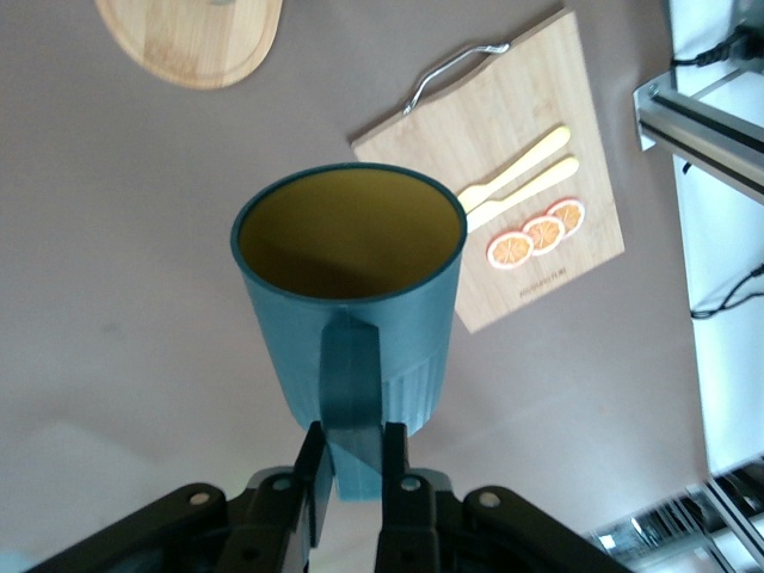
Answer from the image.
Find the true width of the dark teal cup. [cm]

6.7

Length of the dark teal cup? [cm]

11.1

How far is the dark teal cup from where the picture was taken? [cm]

20.8

